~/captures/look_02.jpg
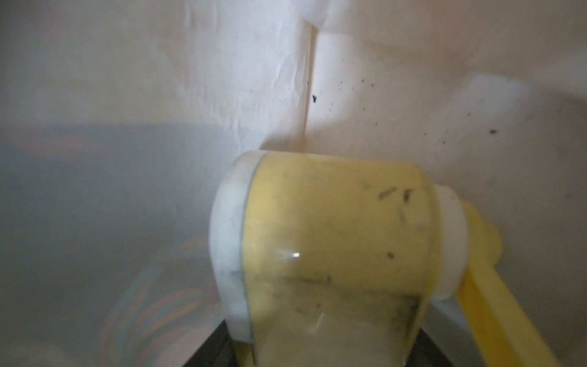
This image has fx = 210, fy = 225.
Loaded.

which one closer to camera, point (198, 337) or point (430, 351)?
Point (430, 351) is nearer the lens.
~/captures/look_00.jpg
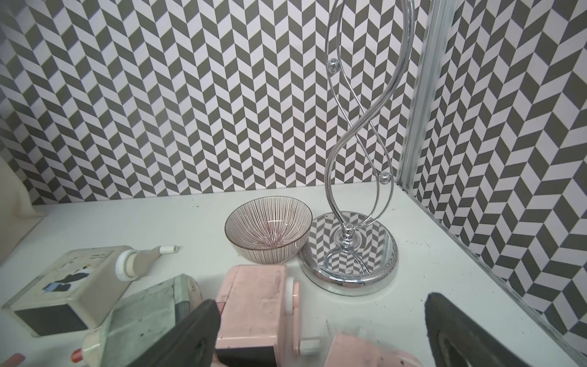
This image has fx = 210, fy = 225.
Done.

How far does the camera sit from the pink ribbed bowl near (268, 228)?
It's roughly 37.3 centimetres from the lens.
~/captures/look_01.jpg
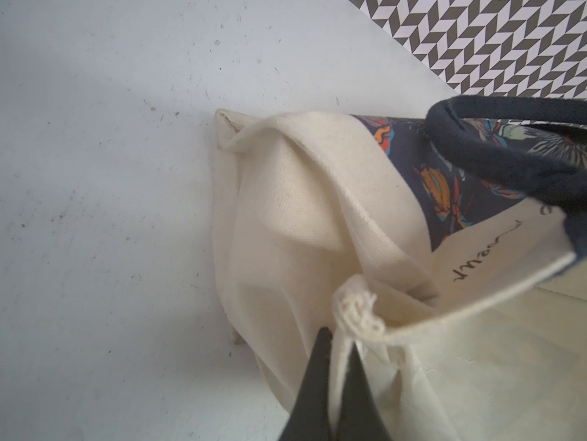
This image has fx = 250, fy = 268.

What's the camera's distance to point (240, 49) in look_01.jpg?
It's roughly 28.8 centimetres from the lens.
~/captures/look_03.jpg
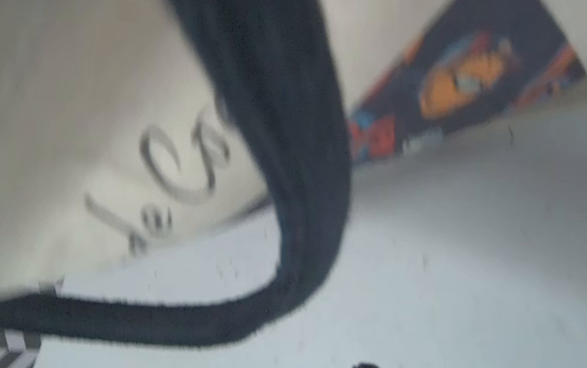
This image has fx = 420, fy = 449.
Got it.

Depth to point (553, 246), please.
Approximately 19.6 centimetres.
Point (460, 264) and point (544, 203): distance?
Approximately 4.0 centimetres.
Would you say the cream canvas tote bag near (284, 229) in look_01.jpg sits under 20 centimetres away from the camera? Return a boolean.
True
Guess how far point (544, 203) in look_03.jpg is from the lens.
Roughly 20.1 centimetres from the viewpoint.
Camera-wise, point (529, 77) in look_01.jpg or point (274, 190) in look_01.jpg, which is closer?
Point (274, 190) in look_01.jpg, by the look of it.
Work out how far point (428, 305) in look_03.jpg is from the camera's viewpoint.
Looks like 21.2 centimetres.
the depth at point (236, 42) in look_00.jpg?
Roughly 43.7 centimetres.
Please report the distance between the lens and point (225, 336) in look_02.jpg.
It's about 7.4 centimetres away.
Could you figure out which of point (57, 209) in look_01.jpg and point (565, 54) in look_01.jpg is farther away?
Point (565, 54) in look_01.jpg, I'd say.
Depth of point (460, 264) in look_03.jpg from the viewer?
Somewhere near 21.0 centimetres.
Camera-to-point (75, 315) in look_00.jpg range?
The camera is 24.5 centimetres from point (75, 315) in look_00.jpg.
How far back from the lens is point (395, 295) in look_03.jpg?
That's 22.0 centimetres.
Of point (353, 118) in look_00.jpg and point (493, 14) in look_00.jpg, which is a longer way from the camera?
The more distant is point (353, 118) in look_00.jpg.
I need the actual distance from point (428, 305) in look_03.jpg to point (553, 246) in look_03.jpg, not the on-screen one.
About 5.3 centimetres apart.
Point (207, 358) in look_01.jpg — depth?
Close to 16.7 centimetres.
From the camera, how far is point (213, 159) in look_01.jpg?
Around 22.5 centimetres.
